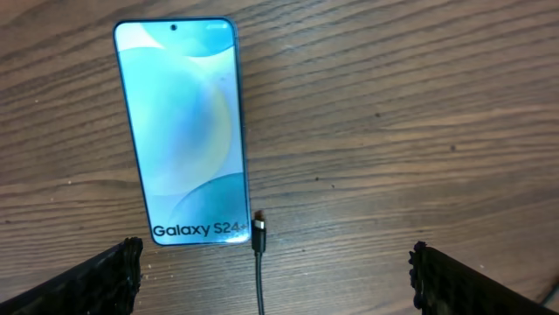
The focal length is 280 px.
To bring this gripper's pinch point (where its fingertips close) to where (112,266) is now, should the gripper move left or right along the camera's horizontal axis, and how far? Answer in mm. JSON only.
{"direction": "left", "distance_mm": 48}

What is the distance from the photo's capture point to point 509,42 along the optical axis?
7.60 inches

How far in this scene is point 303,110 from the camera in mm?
198

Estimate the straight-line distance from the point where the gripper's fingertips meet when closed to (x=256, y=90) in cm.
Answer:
12.6

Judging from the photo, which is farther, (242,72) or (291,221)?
(291,221)

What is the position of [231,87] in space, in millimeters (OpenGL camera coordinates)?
(-32, 45, -182)

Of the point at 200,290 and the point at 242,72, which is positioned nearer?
the point at 242,72

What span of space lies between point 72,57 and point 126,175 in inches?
3.28

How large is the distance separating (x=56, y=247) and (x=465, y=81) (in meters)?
0.330

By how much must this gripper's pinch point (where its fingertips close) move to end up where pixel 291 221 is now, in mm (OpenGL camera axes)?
(10, -17, -130)

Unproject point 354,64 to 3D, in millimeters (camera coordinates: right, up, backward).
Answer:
(50, 63, -191)

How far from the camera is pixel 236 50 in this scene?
17.6 centimetres

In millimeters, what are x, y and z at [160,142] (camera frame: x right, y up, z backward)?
(-81, 11, -191)

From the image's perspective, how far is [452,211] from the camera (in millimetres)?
232

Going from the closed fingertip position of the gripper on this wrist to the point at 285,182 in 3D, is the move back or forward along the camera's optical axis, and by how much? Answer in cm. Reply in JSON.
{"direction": "forward", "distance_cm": 11.9}

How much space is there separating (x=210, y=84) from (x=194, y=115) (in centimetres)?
2.3

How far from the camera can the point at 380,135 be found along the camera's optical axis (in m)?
0.208

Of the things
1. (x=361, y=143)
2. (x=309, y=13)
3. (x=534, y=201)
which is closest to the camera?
(x=309, y=13)

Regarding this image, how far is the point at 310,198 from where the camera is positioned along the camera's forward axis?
0.220 m

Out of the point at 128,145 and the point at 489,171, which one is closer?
the point at 128,145

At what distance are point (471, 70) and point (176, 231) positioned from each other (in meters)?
0.242

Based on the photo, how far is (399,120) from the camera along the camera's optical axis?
0.205 m

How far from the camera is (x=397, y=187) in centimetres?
22.2

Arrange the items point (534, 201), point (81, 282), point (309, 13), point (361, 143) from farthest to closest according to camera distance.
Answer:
point (534, 201)
point (361, 143)
point (309, 13)
point (81, 282)

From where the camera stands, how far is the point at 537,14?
18.9 cm

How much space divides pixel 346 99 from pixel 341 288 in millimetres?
163

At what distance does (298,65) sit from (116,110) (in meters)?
0.126
